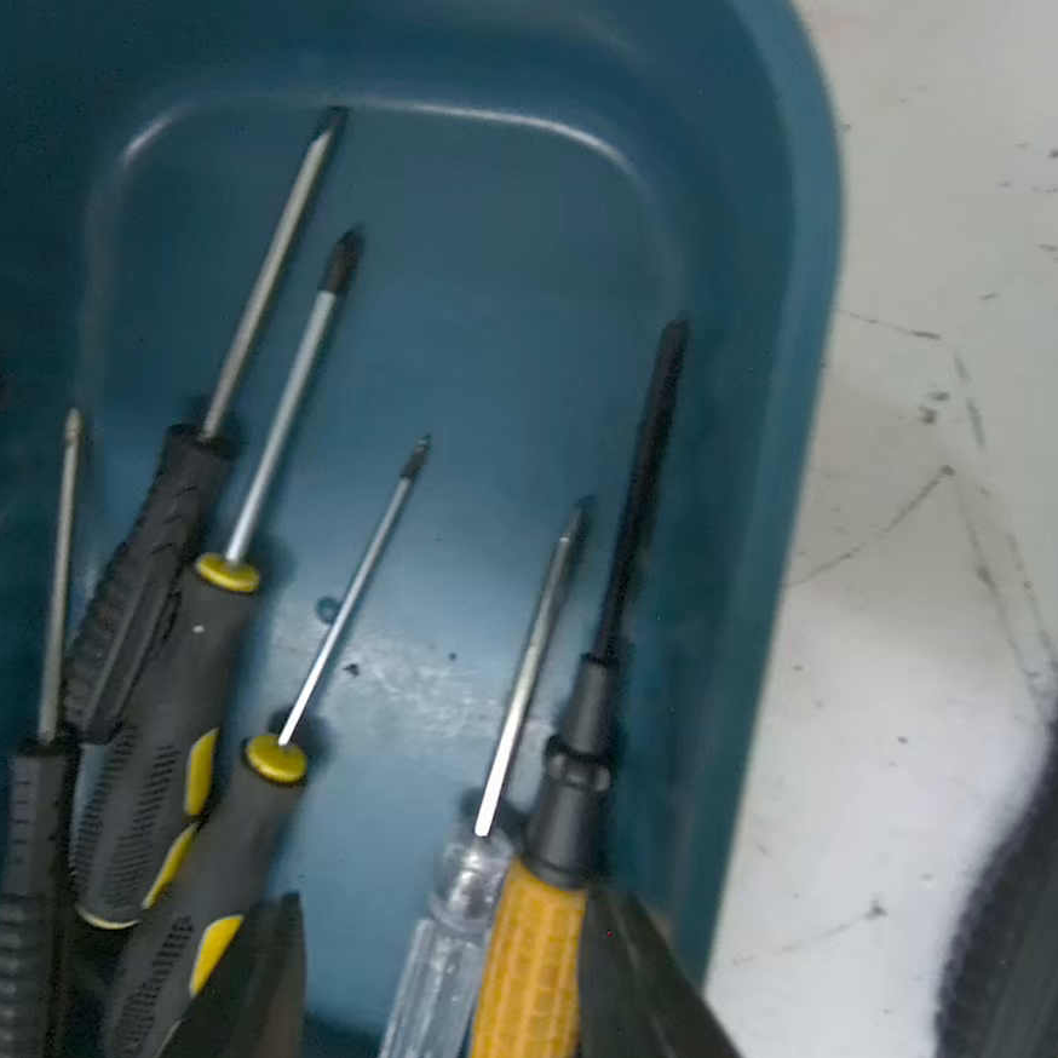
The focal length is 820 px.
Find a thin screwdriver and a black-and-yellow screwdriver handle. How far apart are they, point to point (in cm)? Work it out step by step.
Thin screwdriver: at (1028, 955), depth ≈ 14.3 cm
Black-and-yellow screwdriver handle: at (148, 799), depth ≈ 18.2 cm
Gap in the image plane ≈ 16.9 cm
Depth gap = 18.2 - 14.3 = 3.9 cm
Straight-line distance = √(gap in the image plane² + depth gap²) = √(16.9² + 3.9²) = 17.3 cm
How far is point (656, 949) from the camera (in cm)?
8.1
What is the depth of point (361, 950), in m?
0.19
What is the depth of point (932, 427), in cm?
16.8
